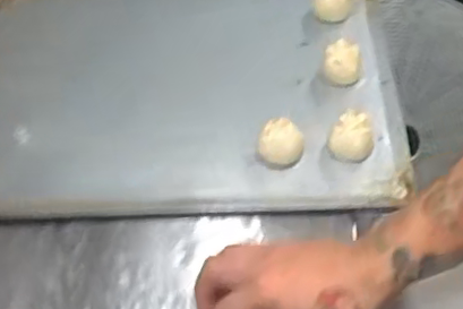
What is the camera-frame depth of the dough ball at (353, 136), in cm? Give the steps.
Edge pixels: (350, 109), (350, 162)
Real size parallel to the image plane ≈ 5.1 cm
Size in pixels = 162 - 109 = 53 px
Focal length ≈ 690 px
Depth = focal length · real size / size in pixels = 690 · 5.1 / 53 = 66.4 cm
